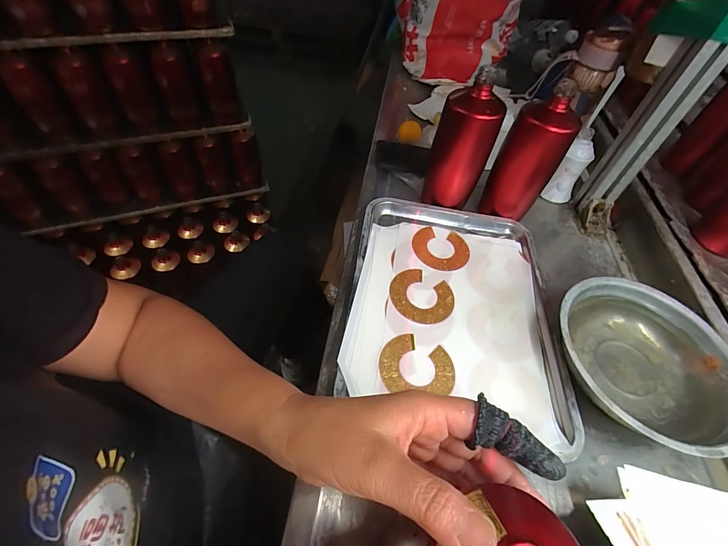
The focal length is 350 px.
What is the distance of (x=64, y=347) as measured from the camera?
9.93 inches

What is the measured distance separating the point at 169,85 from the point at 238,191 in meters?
0.348

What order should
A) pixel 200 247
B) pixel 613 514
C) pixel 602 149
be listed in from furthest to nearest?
pixel 200 247, pixel 602 149, pixel 613 514

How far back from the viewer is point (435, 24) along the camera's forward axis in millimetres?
810

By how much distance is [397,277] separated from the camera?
46.3 cm

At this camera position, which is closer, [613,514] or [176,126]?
[613,514]

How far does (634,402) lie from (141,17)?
3.567 feet

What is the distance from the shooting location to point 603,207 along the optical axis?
1.934 feet

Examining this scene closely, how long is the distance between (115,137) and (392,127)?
71.2 centimetres

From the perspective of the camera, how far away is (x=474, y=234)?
21.25 inches

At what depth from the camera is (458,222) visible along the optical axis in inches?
21.37

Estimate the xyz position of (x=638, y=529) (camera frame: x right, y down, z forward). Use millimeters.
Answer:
(218, 203, 274)

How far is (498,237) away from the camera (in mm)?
536

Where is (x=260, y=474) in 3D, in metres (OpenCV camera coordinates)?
(-0.122, 0.239, 0.409)

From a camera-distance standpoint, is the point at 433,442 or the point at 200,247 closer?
the point at 433,442

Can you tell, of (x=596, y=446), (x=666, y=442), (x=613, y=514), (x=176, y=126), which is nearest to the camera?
(x=613, y=514)

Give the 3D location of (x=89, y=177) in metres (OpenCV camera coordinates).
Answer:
(-0.737, -0.255, 0.927)

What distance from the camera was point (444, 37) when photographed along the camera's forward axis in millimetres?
839

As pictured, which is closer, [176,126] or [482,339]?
[482,339]

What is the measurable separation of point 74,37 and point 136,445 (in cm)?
86.6

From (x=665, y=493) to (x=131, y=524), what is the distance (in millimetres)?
424

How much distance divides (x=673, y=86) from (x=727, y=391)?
0.380m

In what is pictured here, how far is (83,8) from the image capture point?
2.264ft
